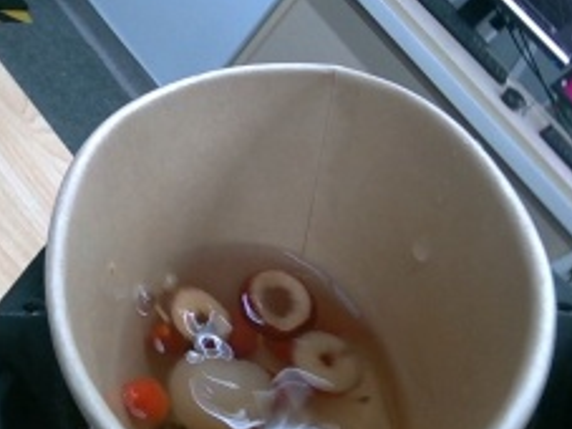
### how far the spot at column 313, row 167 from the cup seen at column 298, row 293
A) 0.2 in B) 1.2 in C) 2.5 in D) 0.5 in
B

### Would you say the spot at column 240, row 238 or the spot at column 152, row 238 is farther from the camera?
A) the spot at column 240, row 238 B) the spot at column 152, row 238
A

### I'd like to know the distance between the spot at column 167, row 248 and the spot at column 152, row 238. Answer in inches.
0.3 in

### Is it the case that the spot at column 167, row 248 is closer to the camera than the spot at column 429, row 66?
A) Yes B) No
A

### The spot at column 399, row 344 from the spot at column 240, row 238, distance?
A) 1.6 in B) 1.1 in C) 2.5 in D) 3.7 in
A

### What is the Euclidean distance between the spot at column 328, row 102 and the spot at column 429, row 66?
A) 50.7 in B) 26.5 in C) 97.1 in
A

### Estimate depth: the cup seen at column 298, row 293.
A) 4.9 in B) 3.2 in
A

